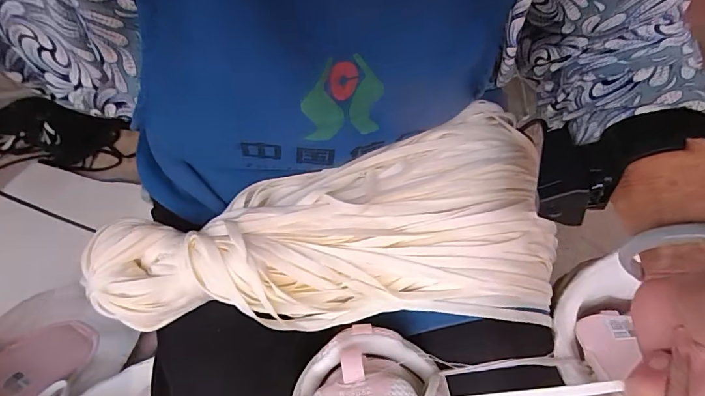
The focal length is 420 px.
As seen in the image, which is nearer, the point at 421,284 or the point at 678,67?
the point at 678,67

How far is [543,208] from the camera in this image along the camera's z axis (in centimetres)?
27.2

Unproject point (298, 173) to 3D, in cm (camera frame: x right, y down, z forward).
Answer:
(-4.6, -2.1, 35.0)

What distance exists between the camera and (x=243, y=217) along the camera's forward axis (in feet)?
1.065

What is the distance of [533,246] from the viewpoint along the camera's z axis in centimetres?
33.9

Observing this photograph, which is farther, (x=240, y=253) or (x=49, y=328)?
(x=49, y=328)

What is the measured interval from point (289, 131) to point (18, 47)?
20.2 centimetres

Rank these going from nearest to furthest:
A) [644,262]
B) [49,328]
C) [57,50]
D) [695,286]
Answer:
1. [695,286]
2. [644,262]
3. [57,50]
4. [49,328]

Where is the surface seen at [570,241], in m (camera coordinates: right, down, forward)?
(0.226, 0.045, 0.431)

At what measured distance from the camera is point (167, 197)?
15.62 inches

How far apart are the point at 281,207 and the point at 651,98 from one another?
257 mm

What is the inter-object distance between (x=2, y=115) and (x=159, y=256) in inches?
33.73

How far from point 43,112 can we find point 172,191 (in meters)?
0.707

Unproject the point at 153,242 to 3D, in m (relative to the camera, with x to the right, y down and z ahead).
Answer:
(-0.153, 0.034, 0.320)

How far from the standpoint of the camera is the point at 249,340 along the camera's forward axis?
1.101 feet

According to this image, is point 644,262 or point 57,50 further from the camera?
point 57,50

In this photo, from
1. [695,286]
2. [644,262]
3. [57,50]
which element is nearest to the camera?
[695,286]

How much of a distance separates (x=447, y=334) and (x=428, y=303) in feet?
0.112

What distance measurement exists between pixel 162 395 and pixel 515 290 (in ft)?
0.966

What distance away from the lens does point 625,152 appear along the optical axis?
0.252 m

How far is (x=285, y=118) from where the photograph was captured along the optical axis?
0.927ft

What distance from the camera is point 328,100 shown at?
0.279m

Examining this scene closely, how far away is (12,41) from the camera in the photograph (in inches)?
11.47
